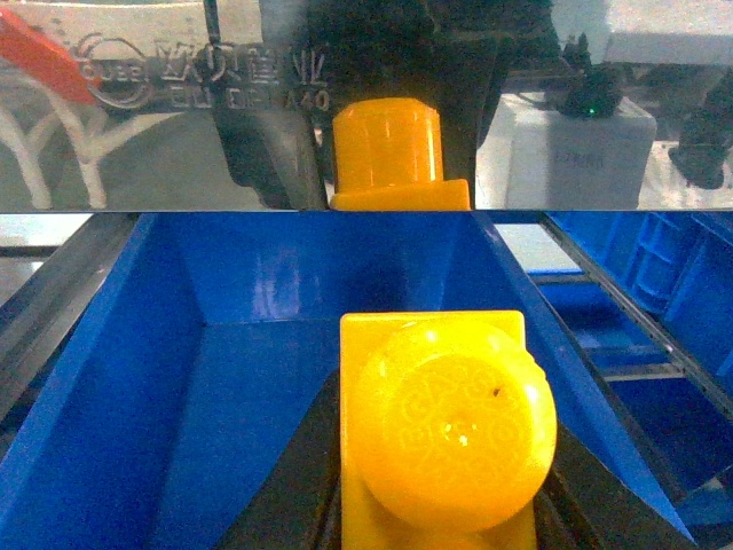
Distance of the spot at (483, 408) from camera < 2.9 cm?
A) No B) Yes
A
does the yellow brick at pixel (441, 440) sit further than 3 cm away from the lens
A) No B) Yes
B
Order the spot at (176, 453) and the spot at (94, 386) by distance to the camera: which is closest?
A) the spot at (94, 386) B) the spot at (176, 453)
A
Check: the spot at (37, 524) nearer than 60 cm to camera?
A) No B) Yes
B
